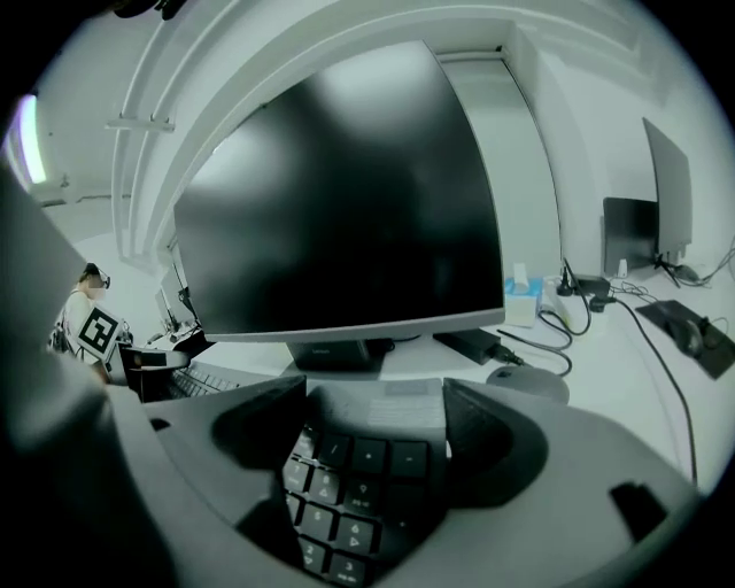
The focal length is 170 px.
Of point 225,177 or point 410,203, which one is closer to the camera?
point 410,203

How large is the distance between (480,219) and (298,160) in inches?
7.51

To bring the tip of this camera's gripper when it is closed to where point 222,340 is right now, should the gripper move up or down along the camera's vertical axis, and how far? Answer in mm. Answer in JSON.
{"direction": "down", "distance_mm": 43}

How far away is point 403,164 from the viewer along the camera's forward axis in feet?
0.429

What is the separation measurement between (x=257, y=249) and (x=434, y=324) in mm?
227

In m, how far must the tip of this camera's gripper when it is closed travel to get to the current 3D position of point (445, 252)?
0.120

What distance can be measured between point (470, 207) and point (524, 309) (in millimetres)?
276

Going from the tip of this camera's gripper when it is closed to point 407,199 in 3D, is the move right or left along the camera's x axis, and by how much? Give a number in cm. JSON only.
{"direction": "right", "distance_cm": 3.8}

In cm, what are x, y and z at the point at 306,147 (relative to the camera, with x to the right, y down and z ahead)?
(-6.9, -15.3, 14.5)

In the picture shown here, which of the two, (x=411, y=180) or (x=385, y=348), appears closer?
(x=411, y=180)

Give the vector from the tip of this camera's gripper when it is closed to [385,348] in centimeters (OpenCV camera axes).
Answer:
(3.4, 5.6, 22.5)

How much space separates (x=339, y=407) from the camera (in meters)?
0.081

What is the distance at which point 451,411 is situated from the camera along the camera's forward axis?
71 millimetres

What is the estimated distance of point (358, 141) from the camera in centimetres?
13.2

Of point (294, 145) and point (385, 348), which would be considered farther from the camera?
point (385, 348)

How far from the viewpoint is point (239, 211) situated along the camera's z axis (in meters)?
0.188

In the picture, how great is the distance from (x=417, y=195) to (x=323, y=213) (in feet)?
0.301

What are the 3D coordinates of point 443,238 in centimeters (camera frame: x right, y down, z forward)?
(6.3, -4.8, 14.1)

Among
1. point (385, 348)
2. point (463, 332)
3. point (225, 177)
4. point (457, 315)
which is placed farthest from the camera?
point (385, 348)

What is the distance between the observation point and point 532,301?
257 millimetres

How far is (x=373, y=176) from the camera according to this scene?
0.140m

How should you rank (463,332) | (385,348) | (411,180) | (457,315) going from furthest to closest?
1. (385,348)
2. (463,332)
3. (457,315)
4. (411,180)

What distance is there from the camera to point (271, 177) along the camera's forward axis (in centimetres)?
16.3

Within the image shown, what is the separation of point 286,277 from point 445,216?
7.13 inches

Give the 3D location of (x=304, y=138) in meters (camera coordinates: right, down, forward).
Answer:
(-0.071, -0.165, 0.142)

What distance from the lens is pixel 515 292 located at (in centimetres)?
28.8

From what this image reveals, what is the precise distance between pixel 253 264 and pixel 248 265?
1.1 cm
